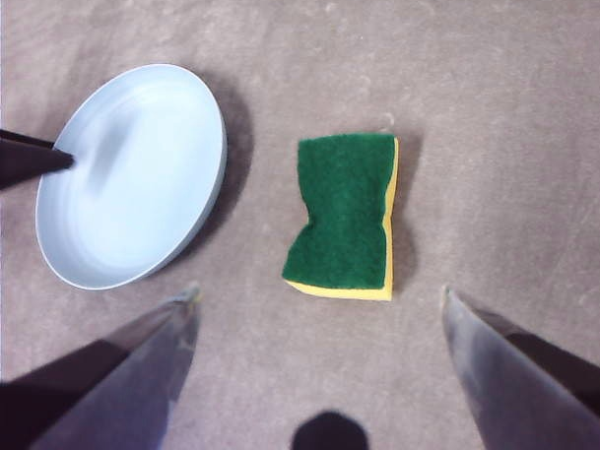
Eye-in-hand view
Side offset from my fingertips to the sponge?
Right by 1.2 cm
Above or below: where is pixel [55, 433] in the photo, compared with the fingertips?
Below
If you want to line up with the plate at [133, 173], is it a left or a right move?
Left
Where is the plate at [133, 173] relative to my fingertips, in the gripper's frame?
Left by 16.9 cm, then down by 4.0 cm, then forward by 27.1 cm
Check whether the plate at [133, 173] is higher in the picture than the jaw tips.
Yes
